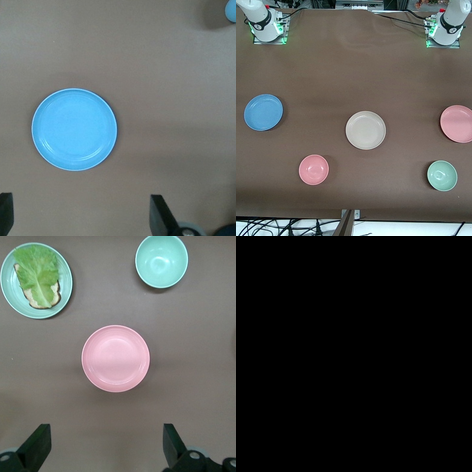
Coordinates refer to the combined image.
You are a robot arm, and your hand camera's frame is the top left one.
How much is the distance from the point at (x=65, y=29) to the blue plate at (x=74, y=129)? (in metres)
About 0.230m, straight-line.
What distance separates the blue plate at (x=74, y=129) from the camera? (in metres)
0.553m.
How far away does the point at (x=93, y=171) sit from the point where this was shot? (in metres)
Looks like 0.586m.
